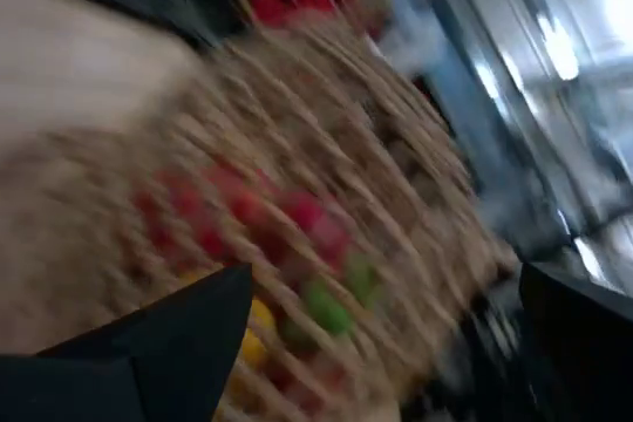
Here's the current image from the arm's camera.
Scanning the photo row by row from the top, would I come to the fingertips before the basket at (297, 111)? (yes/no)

No.

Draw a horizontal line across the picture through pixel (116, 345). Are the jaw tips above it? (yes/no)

Yes.

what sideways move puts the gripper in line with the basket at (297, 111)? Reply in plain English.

The horizontal offset in the image from the tool tip to the basket is 4.6 cm left.

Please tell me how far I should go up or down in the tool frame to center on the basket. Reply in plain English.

On the wrist cam picture, the basket is away from where the fingers aim, vertically, by 3.5 cm up.

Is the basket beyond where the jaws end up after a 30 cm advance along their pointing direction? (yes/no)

No

